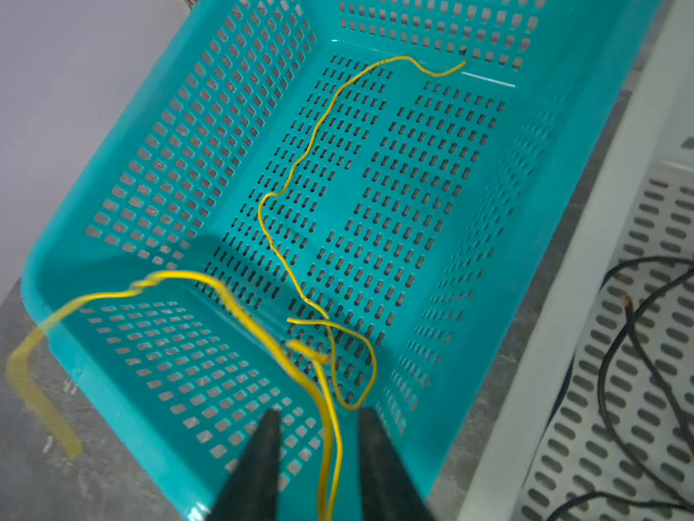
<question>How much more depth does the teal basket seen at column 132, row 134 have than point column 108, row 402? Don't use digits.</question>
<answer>Five centimetres.</answer>
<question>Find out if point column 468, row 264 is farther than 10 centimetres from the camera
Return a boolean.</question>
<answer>True</answer>
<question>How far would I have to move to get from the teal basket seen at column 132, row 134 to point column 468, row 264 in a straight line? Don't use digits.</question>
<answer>Twenty-three centimetres.</answer>
